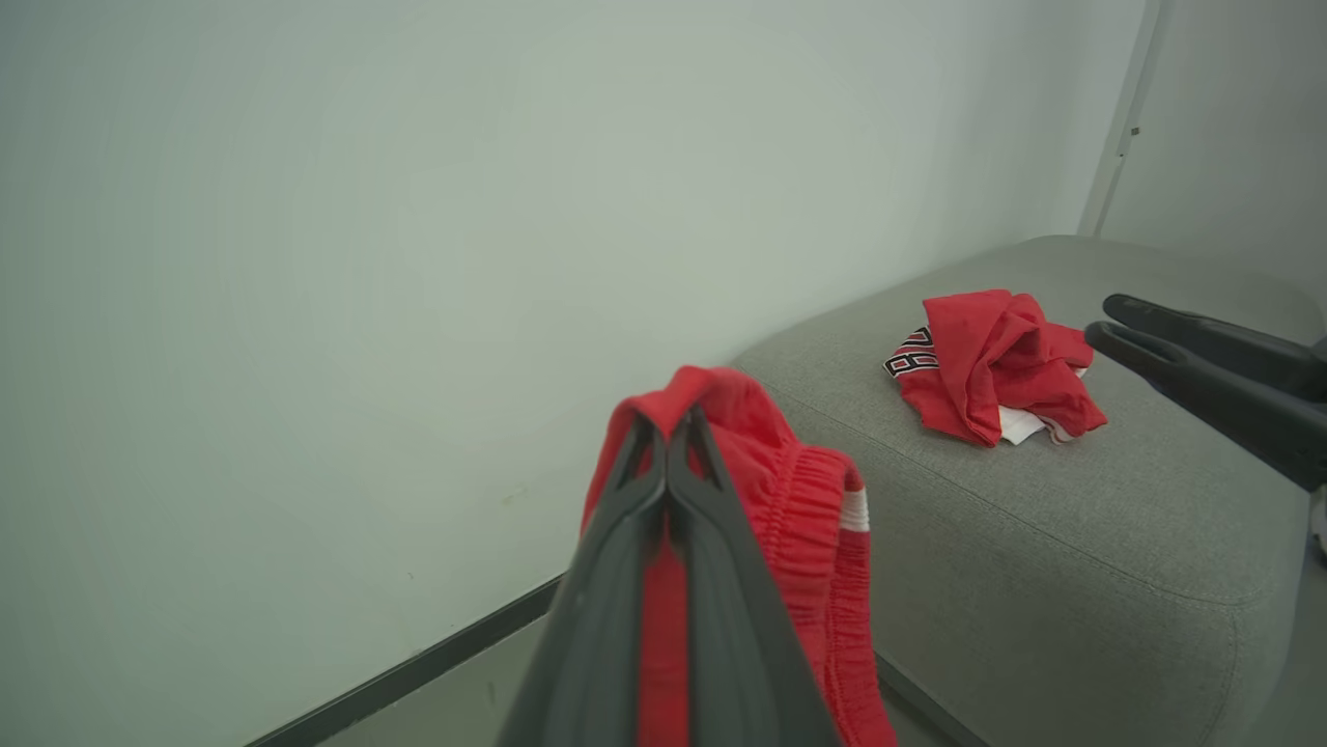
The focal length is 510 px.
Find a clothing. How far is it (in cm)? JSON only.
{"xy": [988, 359], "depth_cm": 42.6}
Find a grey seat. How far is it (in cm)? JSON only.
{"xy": [1084, 561], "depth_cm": 36.8}
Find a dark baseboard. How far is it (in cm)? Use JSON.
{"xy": [430, 662], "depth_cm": 60.0}
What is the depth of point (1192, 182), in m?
0.96
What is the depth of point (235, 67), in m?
0.31
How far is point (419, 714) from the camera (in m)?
0.56
